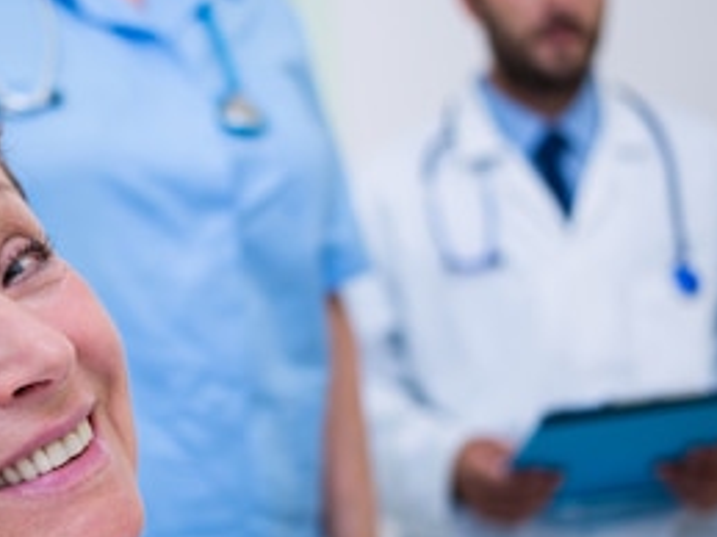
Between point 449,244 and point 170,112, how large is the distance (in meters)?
0.72

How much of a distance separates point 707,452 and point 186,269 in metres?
0.77

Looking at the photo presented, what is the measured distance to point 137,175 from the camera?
1.46 m

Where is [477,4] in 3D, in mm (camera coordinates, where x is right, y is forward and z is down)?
(168, 2317, -377)

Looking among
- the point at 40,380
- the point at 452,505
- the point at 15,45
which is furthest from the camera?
the point at 452,505

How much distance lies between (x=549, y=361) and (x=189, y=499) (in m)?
0.75

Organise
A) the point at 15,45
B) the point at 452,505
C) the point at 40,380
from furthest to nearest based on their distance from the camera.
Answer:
1. the point at 452,505
2. the point at 15,45
3. the point at 40,380

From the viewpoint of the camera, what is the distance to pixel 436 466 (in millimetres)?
1966

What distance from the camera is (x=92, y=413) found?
0.91 meters

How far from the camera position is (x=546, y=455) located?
1.71m

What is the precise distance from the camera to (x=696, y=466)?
197cm

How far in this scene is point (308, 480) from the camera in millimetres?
1615

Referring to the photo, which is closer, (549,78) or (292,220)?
(292,220)

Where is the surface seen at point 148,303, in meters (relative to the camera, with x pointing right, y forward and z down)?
(-0.19, 1.47, 0.03)

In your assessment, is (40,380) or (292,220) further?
(292,220)

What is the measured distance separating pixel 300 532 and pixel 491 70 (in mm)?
947

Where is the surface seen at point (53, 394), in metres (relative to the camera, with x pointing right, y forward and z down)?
(-0.17, 0.86, 0.07)

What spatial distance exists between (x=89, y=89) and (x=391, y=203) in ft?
2.58

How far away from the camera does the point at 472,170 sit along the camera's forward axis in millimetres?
2202

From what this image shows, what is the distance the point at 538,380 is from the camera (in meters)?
2.10

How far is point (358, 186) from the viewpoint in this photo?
89.2 inches

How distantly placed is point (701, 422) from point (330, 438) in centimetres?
39
